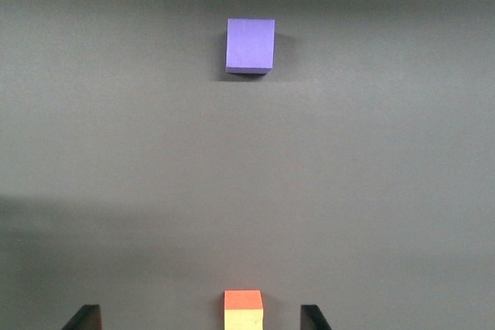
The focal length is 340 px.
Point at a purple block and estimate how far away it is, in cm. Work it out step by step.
Location: (250, 45)
Edge pixels: (227, 45), (274, 47)
Size in the image = sqrt((274 - 227)**2 + (47 - 45)**2) = 47 px
Real size ~ 6.2 cm
Depth = focal length * real size / size in the image = 340 * 6.2 / 47 = 44.9 cm
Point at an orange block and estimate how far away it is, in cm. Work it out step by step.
Location: (243, 318)
Edge pixels: (224, 317), (263, 317)
Size in the image = 263 - 224 = 39 px
Real size ~ 6.2 cm
Depth = focal length * real size / size in the image = 340 * 6.2 / 39 = 54.1 cm
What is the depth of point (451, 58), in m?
0.494
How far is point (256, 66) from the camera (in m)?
0.450
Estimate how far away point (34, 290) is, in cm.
59.7
